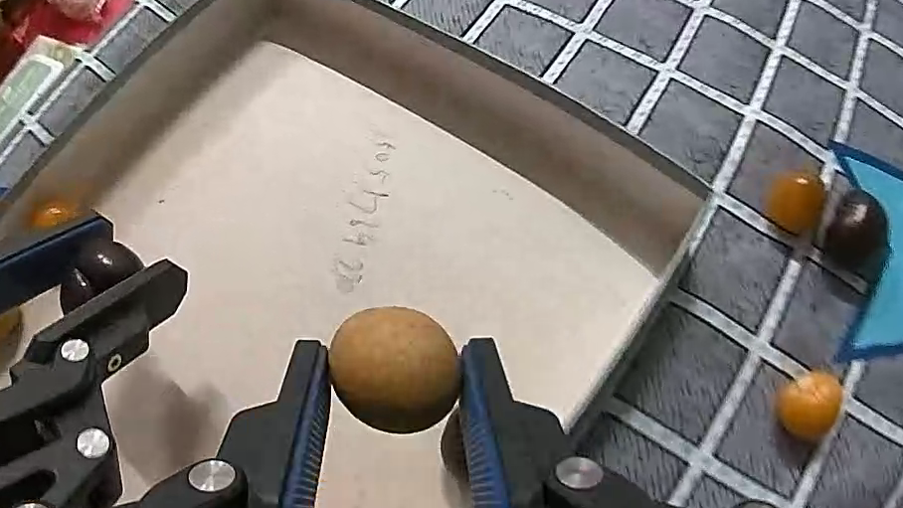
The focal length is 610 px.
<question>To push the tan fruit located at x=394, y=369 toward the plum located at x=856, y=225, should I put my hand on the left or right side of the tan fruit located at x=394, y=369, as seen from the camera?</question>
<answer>left</answer>
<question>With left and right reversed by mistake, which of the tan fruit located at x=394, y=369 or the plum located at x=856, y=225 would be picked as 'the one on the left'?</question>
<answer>the plum</answer>
